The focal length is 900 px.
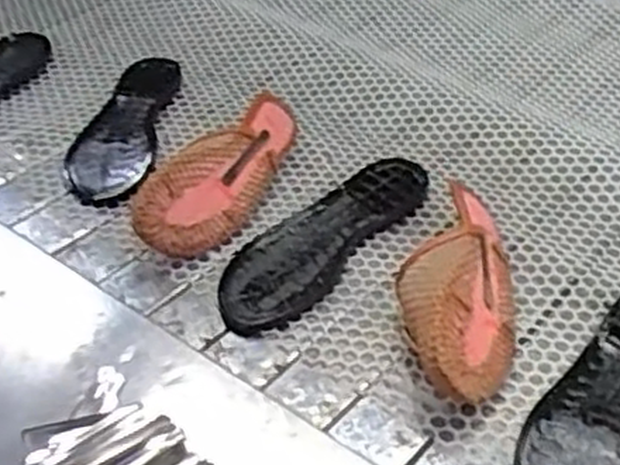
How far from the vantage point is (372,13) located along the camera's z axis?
3.797ft

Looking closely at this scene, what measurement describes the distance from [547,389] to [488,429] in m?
0.061

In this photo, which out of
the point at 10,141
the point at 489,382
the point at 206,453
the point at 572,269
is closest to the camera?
the point at 206,453

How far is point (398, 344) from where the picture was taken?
72.9 cm

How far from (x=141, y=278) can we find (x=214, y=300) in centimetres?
7.0

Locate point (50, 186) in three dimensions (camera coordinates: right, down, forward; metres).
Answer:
(-0.258, -0.045, 0.896)

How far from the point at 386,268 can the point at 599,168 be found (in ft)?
0.871

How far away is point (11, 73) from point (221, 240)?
38.8 centimetres

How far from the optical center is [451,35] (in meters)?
1.109

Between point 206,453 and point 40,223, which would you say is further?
point 40,223

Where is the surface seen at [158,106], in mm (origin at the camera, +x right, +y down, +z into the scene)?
(-164, -137, 980)

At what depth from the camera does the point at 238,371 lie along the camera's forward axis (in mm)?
703

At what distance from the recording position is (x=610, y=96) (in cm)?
101.3

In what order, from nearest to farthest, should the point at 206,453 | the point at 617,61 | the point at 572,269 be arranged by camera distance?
the point at 206,453
the point at 572,269
the point at 617,61

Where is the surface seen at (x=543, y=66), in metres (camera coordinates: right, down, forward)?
(0.276, -0.196, 1.064)

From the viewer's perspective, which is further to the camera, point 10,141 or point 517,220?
point 10,141

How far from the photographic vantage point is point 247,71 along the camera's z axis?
1082 millimetres

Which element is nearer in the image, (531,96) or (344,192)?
(344,192)

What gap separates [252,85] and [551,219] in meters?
0.392

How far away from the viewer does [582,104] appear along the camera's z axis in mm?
1003

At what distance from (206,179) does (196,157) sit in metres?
0.022

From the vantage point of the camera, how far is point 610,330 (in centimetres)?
71.8

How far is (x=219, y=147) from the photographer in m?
0.832
